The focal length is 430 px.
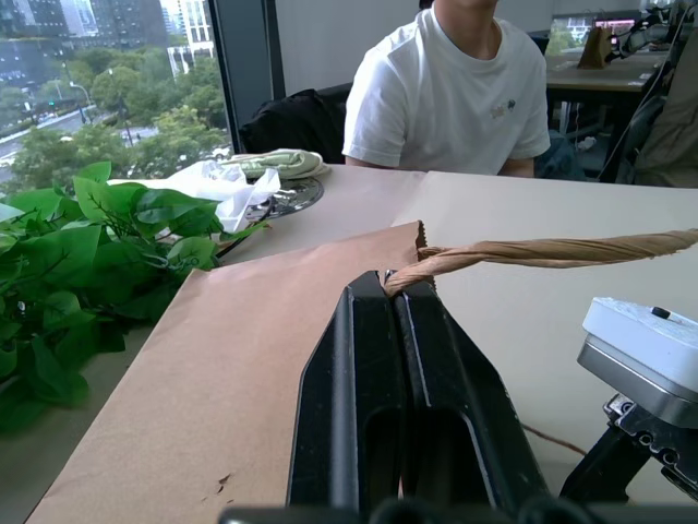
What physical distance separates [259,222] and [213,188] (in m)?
0.107

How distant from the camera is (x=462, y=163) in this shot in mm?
898

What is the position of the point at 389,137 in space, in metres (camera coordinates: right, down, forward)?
(0.083, -0.253, 0.842)

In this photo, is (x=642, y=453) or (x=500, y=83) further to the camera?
(x=500, y=83)

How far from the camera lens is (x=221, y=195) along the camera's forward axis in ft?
1.830

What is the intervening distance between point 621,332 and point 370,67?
0.793 metres

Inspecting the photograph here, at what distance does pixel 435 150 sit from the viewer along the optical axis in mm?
880

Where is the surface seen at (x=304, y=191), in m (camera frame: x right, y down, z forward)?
(-0.066, -0.114, 0.661)

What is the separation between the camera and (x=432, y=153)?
885 mm

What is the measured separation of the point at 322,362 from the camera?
0.220 ft

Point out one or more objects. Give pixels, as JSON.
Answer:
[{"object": "cord handle", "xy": [544, 251]}]

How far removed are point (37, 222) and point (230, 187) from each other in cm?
24.7

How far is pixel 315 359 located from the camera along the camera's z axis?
0.068 meters

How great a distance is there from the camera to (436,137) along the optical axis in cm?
86.6

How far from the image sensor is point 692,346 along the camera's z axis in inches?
4.68

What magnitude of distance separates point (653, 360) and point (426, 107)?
30.97 inches

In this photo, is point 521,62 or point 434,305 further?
point 521,62

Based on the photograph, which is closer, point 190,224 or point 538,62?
point 190,224
